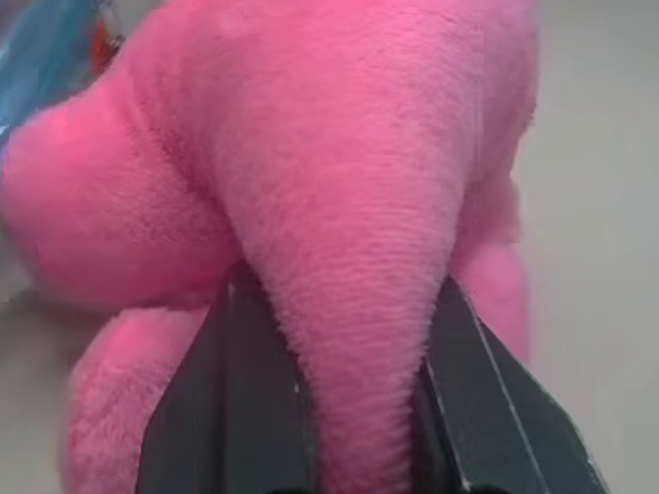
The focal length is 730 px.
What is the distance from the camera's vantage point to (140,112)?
101 millimetres

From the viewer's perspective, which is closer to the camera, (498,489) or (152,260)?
(498,489)

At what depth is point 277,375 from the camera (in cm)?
6.2

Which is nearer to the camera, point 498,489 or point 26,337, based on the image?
point 498,489

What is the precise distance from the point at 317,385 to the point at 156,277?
1.82 inches

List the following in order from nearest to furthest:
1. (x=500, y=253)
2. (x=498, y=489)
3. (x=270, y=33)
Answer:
(x=498, y=489) → (x=270, y=33) → (x=500, y=253)

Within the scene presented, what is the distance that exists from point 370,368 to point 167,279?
4.8cm

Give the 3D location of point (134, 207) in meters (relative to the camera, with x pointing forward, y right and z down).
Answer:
(0.100, -0.028, -0.006)

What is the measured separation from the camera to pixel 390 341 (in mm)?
65

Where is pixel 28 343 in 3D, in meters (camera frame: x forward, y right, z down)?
(0.121, -0.052, 0.017)

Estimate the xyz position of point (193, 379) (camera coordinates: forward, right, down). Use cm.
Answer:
(6.4, -1.2, 1.2)

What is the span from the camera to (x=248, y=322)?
0.07m

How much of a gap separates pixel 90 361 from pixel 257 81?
0.144 ft

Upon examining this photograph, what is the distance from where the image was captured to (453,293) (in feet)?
0.24

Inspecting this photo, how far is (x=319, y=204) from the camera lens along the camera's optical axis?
0.226 feet

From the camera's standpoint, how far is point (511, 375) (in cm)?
6.6

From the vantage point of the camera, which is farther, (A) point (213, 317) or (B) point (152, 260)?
(B) point (152, 260)

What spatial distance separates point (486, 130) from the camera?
0.287 ft

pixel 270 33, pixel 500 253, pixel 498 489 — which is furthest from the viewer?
pixel 500 253

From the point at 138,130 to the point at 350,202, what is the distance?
0.04 m

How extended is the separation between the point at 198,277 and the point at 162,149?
1.9 centimetres

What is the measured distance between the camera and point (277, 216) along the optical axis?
71mm

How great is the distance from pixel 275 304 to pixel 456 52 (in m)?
0.04
